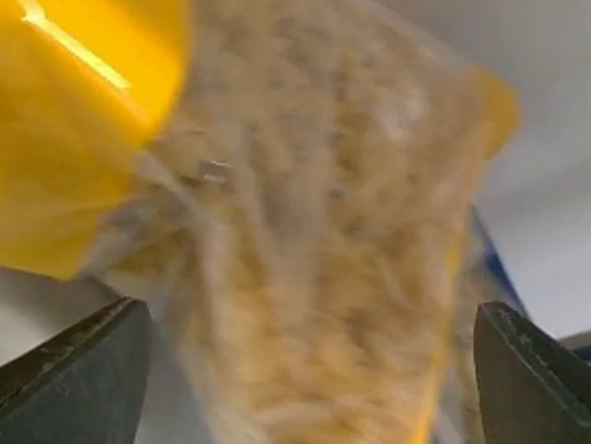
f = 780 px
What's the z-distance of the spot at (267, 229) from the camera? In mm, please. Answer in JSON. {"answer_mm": 191}
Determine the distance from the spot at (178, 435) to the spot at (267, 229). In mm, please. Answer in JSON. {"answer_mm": 92}
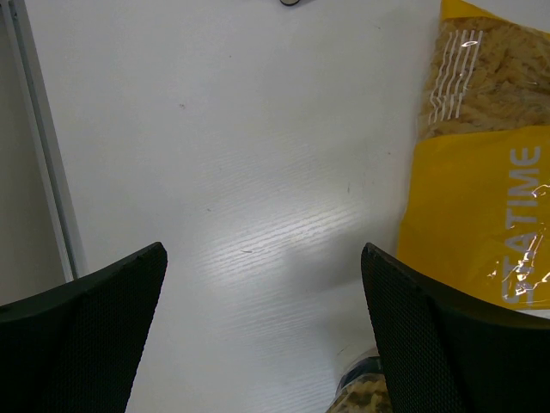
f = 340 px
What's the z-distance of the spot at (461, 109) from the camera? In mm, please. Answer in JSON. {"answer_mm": 284}
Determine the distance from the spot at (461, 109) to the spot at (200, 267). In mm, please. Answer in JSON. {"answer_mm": 279}
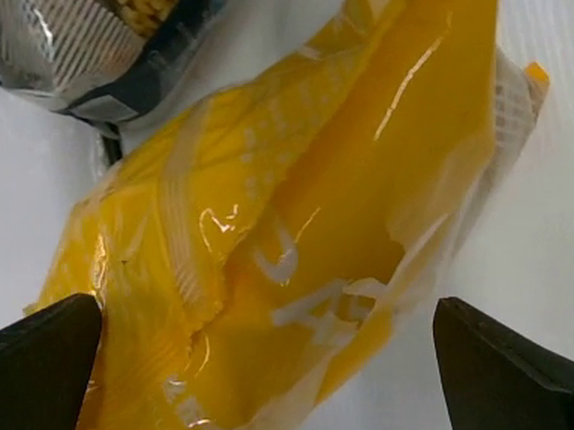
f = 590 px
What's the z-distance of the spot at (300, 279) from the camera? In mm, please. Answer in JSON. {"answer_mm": 114}
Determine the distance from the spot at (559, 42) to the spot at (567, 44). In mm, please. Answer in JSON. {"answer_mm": 4}
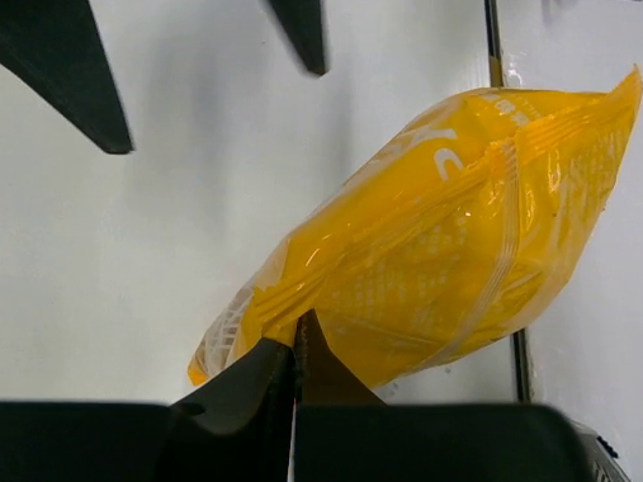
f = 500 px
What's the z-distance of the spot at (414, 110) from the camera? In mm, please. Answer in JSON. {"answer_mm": 415}
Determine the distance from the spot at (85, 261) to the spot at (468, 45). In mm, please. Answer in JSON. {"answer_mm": 363}
